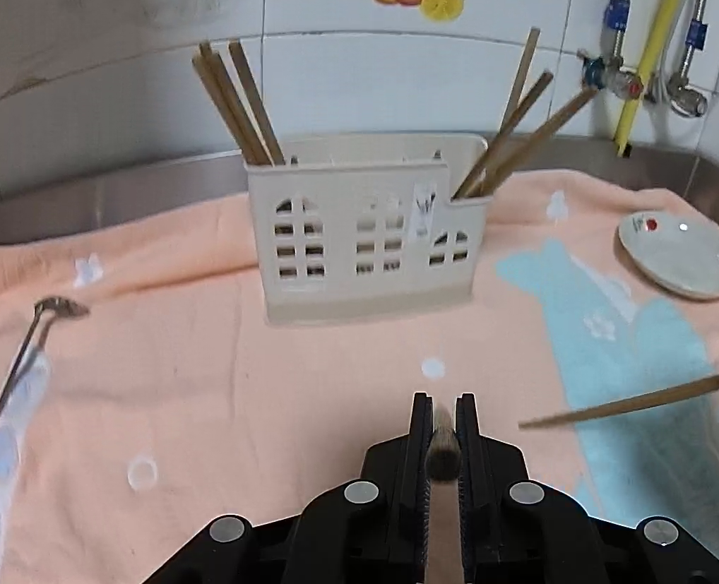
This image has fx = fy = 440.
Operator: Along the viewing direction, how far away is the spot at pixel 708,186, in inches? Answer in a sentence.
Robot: The depth of the spot at pixel 708,186 is 20.1 in.
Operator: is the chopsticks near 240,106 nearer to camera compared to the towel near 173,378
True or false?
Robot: True
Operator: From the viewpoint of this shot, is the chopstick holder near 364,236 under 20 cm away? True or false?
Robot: False
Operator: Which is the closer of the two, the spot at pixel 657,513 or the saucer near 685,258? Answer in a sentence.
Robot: Of the two, the spot at pixel 657,513 and the saucer near 685,258, the one nearest the camera is the spot at pixel 657,513.
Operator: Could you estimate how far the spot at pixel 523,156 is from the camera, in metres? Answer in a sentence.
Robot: Relative to the camera, the spot at pixel 523,156 sits at a depth of 0.305 m.
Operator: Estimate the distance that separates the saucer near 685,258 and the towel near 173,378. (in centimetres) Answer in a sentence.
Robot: The distance separating the saucer near 685,258 and the towel near 173,378 is roughly 59.7 cm.
